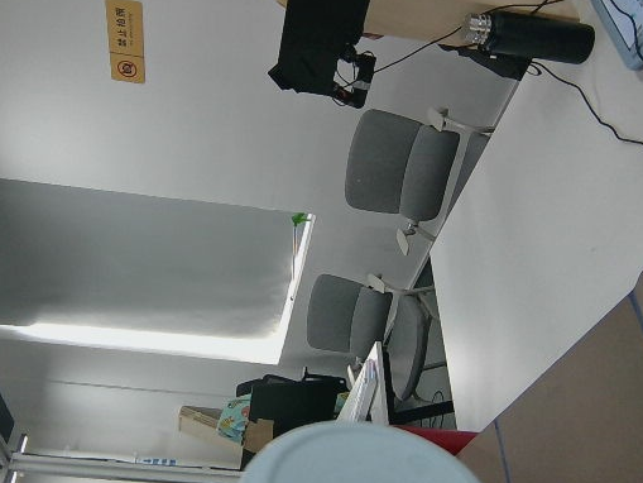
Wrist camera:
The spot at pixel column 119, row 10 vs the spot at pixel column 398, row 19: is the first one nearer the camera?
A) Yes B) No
B)
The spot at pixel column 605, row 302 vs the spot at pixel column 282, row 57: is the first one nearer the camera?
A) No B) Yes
B)
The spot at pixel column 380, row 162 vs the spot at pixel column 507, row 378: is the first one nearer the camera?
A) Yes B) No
B)
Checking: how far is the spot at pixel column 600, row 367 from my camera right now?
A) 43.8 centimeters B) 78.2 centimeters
B)
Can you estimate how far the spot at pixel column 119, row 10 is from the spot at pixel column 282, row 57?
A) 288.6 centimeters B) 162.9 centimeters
B)
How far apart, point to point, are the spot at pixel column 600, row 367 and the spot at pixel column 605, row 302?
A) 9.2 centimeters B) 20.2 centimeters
B)
